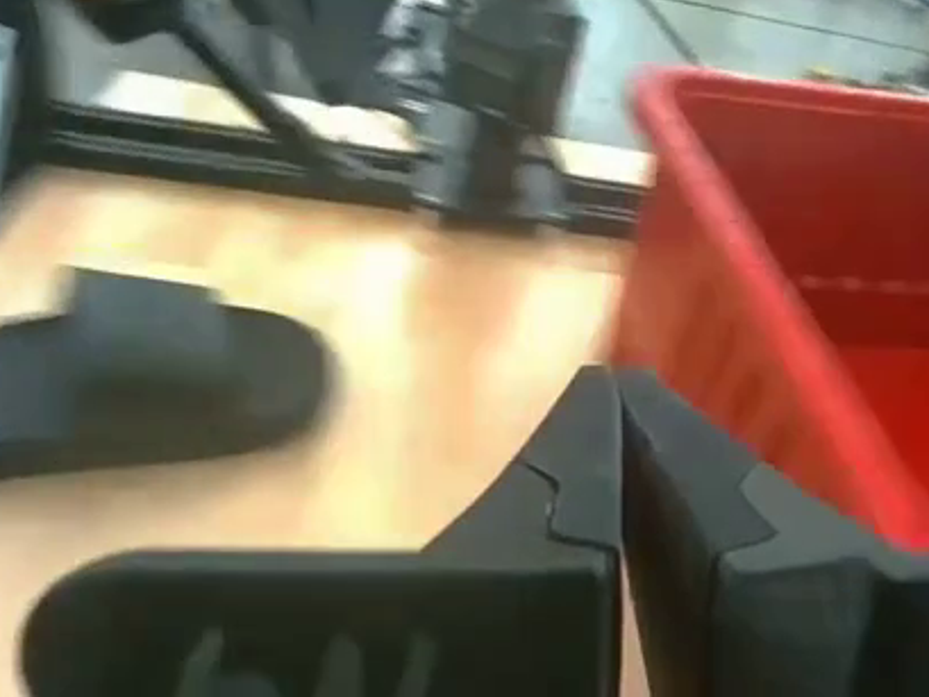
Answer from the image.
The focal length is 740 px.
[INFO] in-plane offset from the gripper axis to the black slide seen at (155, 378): Left: 20.7 cm and down: 11.4 cm.
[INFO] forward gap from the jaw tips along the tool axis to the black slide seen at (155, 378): 22.8 cm.
